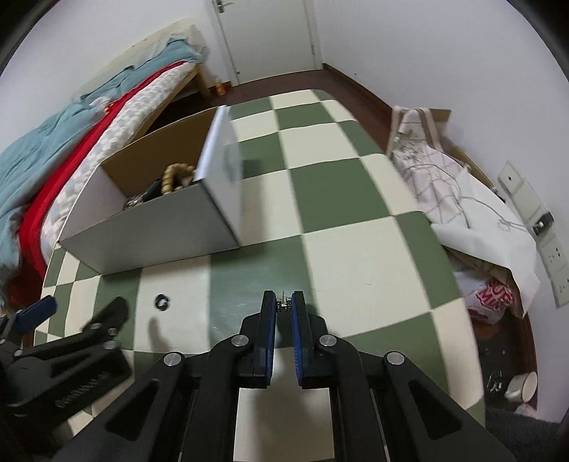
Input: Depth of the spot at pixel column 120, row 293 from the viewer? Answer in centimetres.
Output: About 16.7 centimetres.
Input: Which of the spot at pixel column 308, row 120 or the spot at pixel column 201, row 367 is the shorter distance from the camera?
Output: The spot at pixel column 201, row 367.
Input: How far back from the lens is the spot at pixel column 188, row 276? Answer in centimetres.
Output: About 16.5 centimetres.
